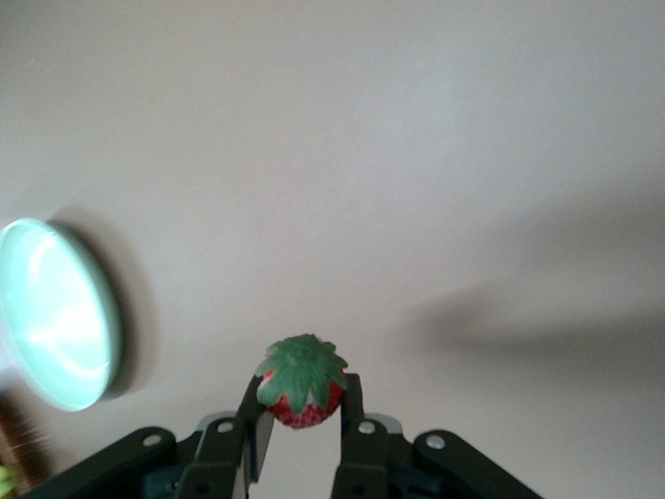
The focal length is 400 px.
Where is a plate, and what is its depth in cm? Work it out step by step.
Pixel: (60, 317)
Edge pixels: (38, 220), (82, 408)
Size in pixels = sqrt((82 - 38)^2 + (408 - 220)^2) = 193 px
Actual size ≈ 19.6 cm
Distance = focal length * actual size / size in pixels = 400 * 19.6 / 193 = 40.6 cm
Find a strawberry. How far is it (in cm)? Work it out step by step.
Pixel: (303, 385)
Edge pixels: (280, 421), (320, 341)
Size in pixels = sqrt((320 - 280)^2 + (421 - 341)^2) = 89 px
Actual size ≈ 3.3 cm
Distance = focal length * actual size / size in pixels = 400 * 3.3 / 89 = 14.8 cm
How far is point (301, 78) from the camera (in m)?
0.249
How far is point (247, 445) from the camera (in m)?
0.122
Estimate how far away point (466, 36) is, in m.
0.202
